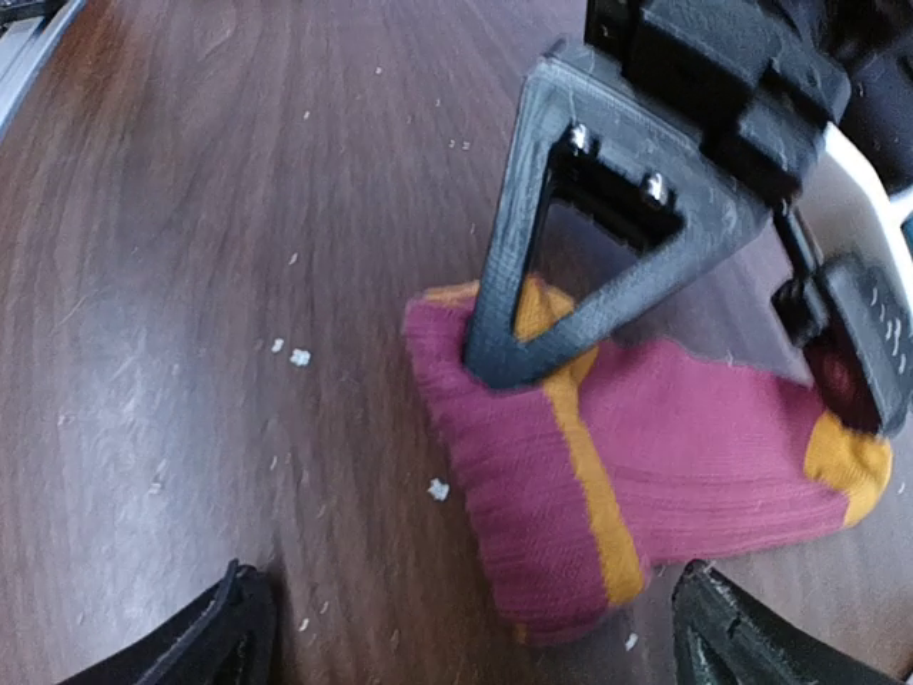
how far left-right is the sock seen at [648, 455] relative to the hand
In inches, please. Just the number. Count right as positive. +2.1
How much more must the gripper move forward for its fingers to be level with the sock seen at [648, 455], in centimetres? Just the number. 4.9
